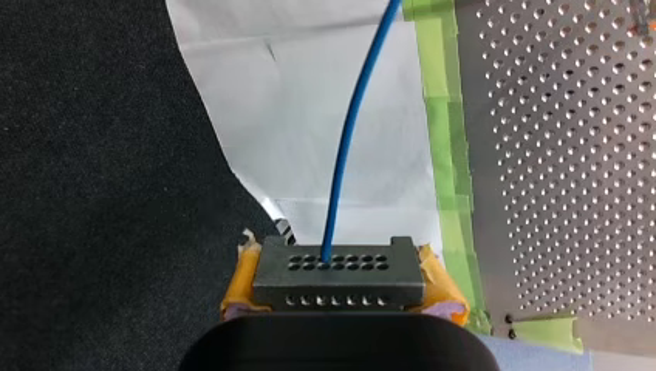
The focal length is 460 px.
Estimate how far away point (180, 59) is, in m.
0.635
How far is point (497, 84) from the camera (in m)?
0.467
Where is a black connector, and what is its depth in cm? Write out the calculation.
Pixel: (341, 271)
Opposite edges: (256, 274), (420, 274)
Apparent size = 420 - 256 = 164 px
Physical size: about 4.0 cm
Distance = focal length * physical size / apparent size = 460 * 4.0 / 164 = 11.2 cm
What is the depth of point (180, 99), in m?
0.647
